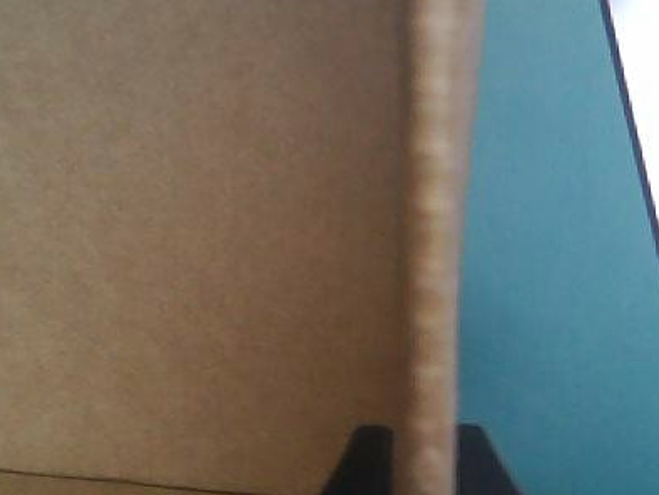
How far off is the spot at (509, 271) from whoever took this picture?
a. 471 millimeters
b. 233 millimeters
b. 233 millimeters
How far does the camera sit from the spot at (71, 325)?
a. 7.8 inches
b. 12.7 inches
a. 7.8 inches
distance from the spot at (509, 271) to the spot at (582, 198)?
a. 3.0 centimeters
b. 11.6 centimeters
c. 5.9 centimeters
a. 3.0 centimeters
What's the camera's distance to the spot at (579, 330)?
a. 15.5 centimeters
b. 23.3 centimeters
b. 23.3 centimeters
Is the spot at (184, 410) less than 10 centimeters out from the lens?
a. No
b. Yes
a. No
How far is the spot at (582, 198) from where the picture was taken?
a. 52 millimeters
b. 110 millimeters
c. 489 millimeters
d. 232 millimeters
d. 232 millimeters
